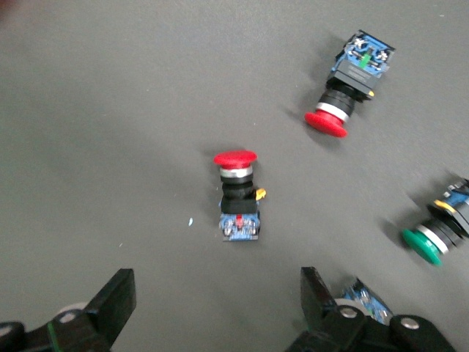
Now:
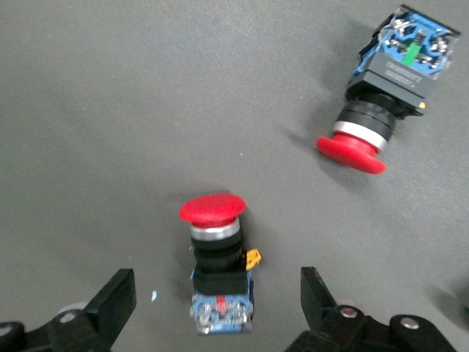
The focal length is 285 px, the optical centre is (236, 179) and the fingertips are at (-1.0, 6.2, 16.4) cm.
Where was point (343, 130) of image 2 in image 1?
[321, 108]
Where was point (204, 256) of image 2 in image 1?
[229, 188]
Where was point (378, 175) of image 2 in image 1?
[344, 139]
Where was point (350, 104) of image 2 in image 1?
[326, 91]
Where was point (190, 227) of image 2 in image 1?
[220, 169]
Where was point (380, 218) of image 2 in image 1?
[346, 170]
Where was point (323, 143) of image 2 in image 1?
[309, 117]
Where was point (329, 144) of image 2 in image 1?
[313, 118]
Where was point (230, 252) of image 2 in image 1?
[246, 186]
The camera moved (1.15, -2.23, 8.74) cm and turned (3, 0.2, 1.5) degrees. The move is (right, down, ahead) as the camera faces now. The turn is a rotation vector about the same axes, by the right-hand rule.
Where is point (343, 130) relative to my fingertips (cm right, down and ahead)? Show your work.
Same point in image 1: (321, 108)
Lens distortion: small
Corrected for the turn = (321, 108) rotated by (-3, -0.2, -1.5) degrees = (317, 122)
Shift in x = 317 - 343 = -26 px
Pixels from centre = 317 - 236 = 81 px
Depth = (focal length × move right - pixels from centre × move ahead) / shift = (285 × 1.15 - 81 × 8.74) / (-26) = (327.75 - 707.94) / (-26) = -380.19 / (-26) = 14.6 cm
Right of the camera = (x - centre x) × depth / focal length = (343 - 236) × 14.6 / 285 = 5.5 cm
Down from the camera = (y - centre y) × depth / focal length = (130 - 179) × 14.6 / 285 = -2.5 cm
From the fingertips = (right, down, depth) - fingertips = (5.5, -2.5, 14.6) - (-1.0, 6.2, 16.4) = (6.5, -8.7, -1.8) cm
Is that point where the fingertips would close? no
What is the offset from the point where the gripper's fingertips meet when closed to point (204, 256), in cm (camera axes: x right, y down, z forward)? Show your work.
Same point in image 1: (229, 188)
Lens distortion: small
Corrected for the turn = (229, 188) rotated by (-3, -0.2, -1.5) degrees = (228, 203)
Shift in y = 203 - 256 = -53 px
Pixels from centre = 203 - 179 = 24 px
Depth = (focal length × move down - pixels from centre × move ahead) / shift = (285 × (-2.23) - 24 × 8.74) / (-53) = (-635.55 - 209.76) / (-53) = -845.31 / (-53) = 15.9 cm
Right of the camera = (x - centre x) × depth / focal length = (204 - 236) × 15.9 / 285 = -1.8 cm
Down from the camera = (y - centre y) × depth / focal length = (256 - 179) × 15.9 / 285 = 4.3 cm
From the fingertips = (right, down, depth) - fingertips = (-1.8, 4.3, 15.9) - (-1.0, 6.2, 16.4) = (-0.8, -1.9, -0.5) cm
Is that point where the fingertips would close? no
